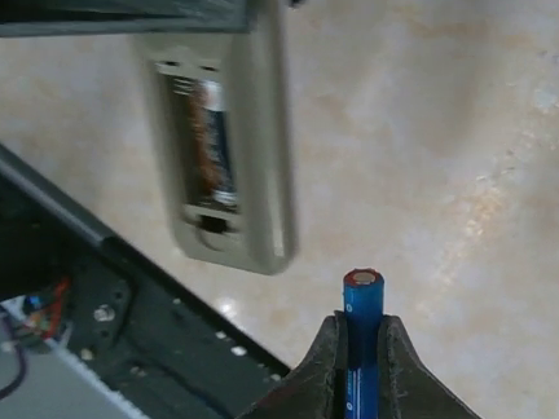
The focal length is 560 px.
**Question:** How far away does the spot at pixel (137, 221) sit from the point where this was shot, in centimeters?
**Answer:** The range from the camera to the spot at pixel (137, 221) is 45.4 centimeters.

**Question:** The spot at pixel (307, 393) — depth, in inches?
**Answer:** The spot at pixel (307, 393) has a depth from the camera of 3.5 inches.

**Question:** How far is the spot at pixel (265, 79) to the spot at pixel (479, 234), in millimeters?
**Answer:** Between the spot at pixel (265, 79) and the spot at pixel (479, 234), the distance is 197 millimeters.

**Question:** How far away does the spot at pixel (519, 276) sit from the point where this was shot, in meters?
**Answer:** From the lens, the spot at pixel (519, 276) is about 0.306 meters away.

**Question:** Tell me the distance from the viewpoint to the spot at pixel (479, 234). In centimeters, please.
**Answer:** The spot at pixel (479, 234) sits 31.5 centimeters from the camera.

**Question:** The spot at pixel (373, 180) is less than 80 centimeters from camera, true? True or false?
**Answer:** true

